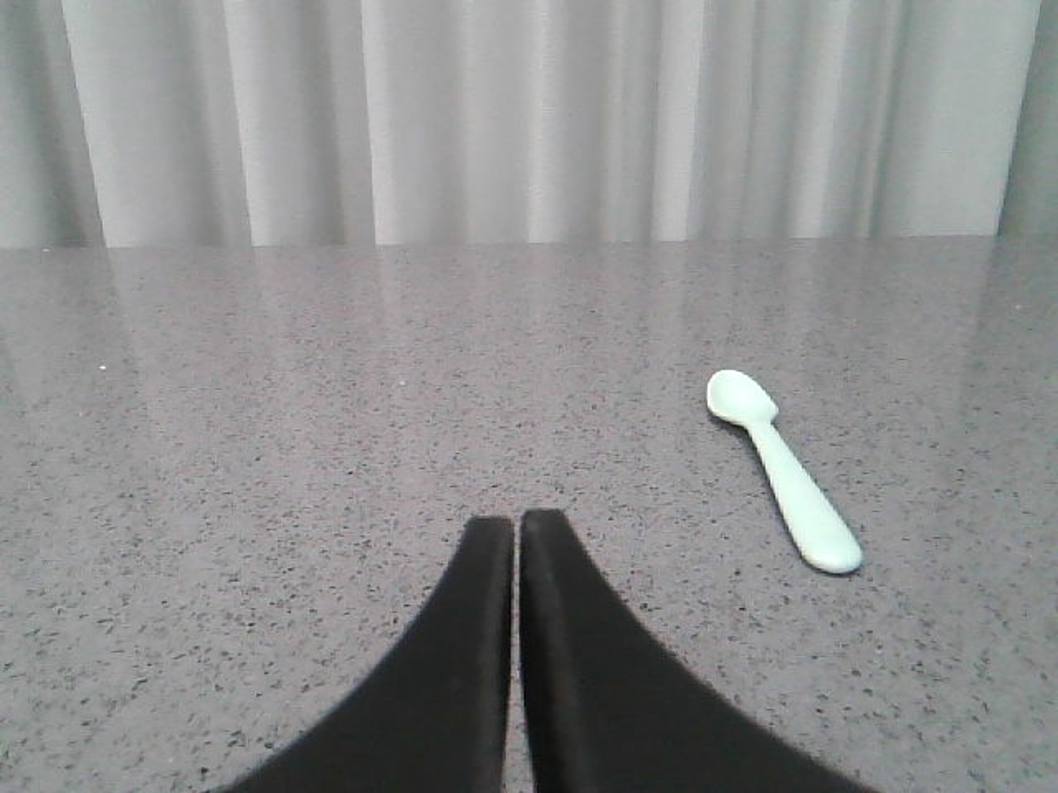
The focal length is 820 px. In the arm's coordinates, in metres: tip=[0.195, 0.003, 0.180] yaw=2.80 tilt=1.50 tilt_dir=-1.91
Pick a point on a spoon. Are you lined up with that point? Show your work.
Spoon: at (824, 541)
Spot straight below the gripper: below the picture
Offset right in the picture ≈ 0.119 m
Offset up in the picture ≈ 0.152 m
Picture right, in the arm's axes = (cos(yaw), sin(yaw)) = (cos(2.80), sin(2.80)) = (-0.942, 0.335)
Picture up, in the arm's axes = (-sin(yaw), cos(yaw)) = (-0.335, -0.942)
Move = offset right × picture right + offset up × picture up = 0.119 × (-0.942, 0.335) + 0.152 × (-0.335, -0.942) = (-0.163, -0.103) m
Target = tip + move = (0.195, 0.003) + (-0.163, -0.103) = (0.032, -0.100) m
Distance to move = √((-0.163)² + (-0.103)²) = 0.193 m
Lined up (within 0.02 m)? 0.193 ≥ 0.02, so no
